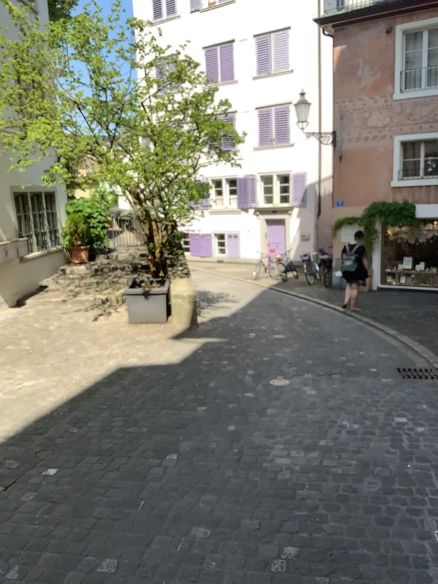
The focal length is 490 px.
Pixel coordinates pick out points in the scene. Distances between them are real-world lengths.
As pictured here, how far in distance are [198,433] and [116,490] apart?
2.96 ft

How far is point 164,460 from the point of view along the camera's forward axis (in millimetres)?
3244

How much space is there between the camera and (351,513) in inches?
100

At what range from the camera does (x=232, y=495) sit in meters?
2.79

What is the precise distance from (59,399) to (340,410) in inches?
99.7

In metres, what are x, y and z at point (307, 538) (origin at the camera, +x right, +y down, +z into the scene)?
(0.42, 1.19, 2.35)

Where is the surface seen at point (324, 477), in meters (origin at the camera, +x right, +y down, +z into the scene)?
(0.62, 1.12, 2.94)

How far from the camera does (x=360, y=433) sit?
355 centimetres

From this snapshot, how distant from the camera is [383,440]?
342 centimetres

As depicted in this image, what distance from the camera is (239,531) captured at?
244 cm

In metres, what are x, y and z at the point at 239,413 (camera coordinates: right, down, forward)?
(0.16, 1.01, 4.06)

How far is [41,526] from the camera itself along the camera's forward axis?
8.39 feet

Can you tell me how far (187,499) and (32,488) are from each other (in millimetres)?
974

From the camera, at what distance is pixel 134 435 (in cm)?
367

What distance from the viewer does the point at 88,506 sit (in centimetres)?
273
